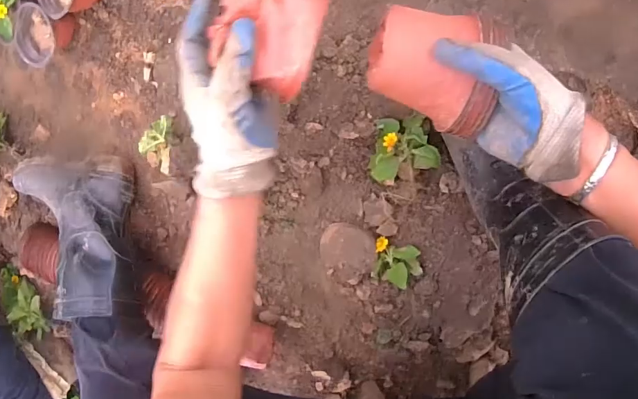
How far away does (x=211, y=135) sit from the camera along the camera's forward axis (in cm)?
31.3

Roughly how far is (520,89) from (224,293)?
10.93 inches

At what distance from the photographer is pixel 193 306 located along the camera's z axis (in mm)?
338

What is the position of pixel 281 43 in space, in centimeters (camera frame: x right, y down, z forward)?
(-2.7, -11.4, 29.9)

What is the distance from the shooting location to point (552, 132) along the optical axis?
0.259m

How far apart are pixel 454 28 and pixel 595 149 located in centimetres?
13.7

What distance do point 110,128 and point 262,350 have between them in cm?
42.0

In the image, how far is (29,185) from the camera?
0.589m

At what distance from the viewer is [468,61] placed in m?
0.264

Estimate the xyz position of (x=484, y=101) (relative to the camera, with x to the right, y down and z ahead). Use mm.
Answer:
(122, -68, 289)

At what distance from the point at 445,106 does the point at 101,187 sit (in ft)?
1.638

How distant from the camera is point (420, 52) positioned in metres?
0.287

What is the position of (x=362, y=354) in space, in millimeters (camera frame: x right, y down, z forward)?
(71, 251, 656)

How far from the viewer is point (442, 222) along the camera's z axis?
20.16 inches

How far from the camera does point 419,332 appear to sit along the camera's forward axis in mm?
581

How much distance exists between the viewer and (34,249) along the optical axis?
2.103 feet
